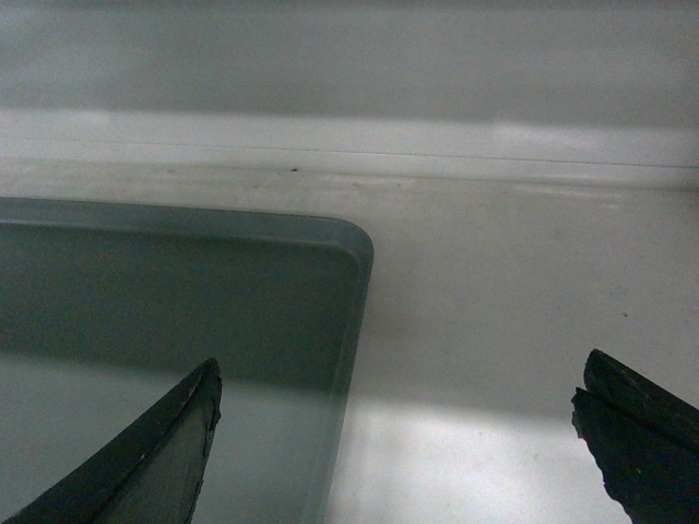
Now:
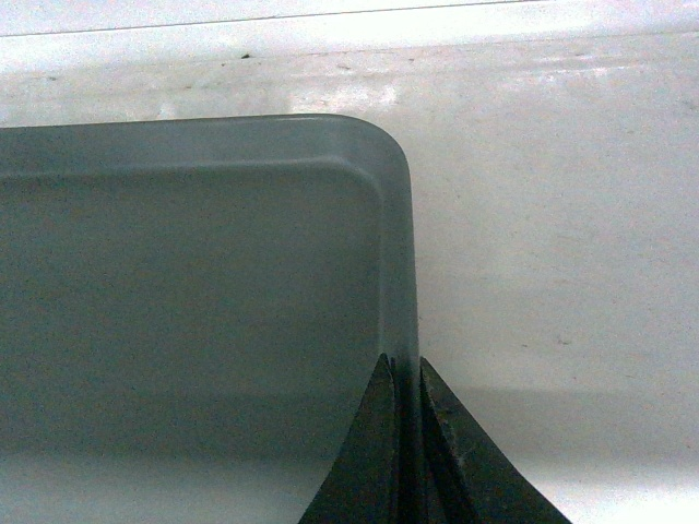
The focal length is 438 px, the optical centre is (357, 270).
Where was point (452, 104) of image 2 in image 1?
[418, 216]
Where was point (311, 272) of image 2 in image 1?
[320, 302]
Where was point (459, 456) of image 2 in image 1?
on the gripper
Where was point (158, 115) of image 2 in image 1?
[237, 202]
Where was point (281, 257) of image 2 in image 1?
[304, 293]
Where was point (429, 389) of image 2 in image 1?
on the gripper
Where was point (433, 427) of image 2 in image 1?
on the gripper
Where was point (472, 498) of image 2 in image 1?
on the gripper
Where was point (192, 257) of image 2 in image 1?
[255, 288]
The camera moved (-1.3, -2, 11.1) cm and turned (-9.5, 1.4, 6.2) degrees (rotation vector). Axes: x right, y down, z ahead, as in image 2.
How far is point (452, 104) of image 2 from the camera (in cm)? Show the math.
Match in image 1: (418, 216)
Lens distortion: small
Without the rotation = (418, 216) rotated by (9.5, -1.4, -6.2) degrees = (399, 134)
Shift in x = 399 − 452 = -53 px
Pixels from centre = 399 − 357 = 42 px
Depth = (focal length × move right − pixels from centre × move ahead) / shift = (438 × (-1.3) − 42 × 11.1) / (-53) = (-569.4 − 466.2) / (-53) = -1035.6 / (-53) = 19.5 cm
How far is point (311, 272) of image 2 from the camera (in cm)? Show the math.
Match in image 1: (320, 302)
Lens distortion: small
Without the rotation = (320, 302) rotated by (9.5, -1.4, -6.2) degrees = (309, 234)
Shift in y = 234 − 272 = -38 px
Pixels from centre = 234 − 270 = -36 px
Depth = (focal length × move down − pixels from centre × move ahead) / shift = (438 × (-2) − (-36) × 11.1) / (-38) = (-876 − (-399.6)) / (-38) = -476.4 / (-38) = 12.5 cm
